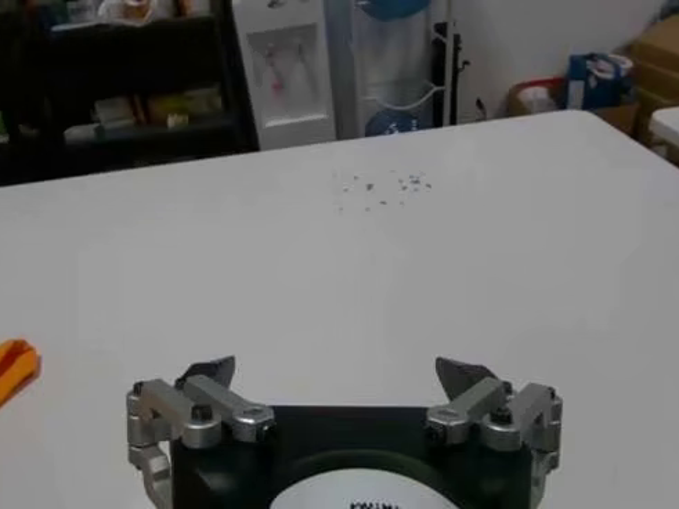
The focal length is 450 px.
<question>What's the camera's distance to pixel (242, 65)?
A. 158.2 centimeters
B. 54.8 centimeters
C. 32.3 centimeters
D. 93.1 centimeters</question>
<answer>A</answer>
<question>Work out which of pixel (629, 122) and pixel (60, 202) is closer to the camera.
A. pixel (60, 202)
B. pixel (629, 122)</question>
<answer>A</answer>
<question>how far away is pixel (174, 274) from the camera in this shot
A. 121.2 centimeters
B. 44.9 centimeters
C. 73.7 centimeters
D. 199.1 centimeters</question>
<answer>B</answer>
<question>How far are pixel (643, 329) and pixel (629, 122) from each other?
A. 91.2 centimeters
B. 182.6 centimeters
C. 45.5 centimeters
D. 365.6 centimeters</question>
<answer>B</answer>
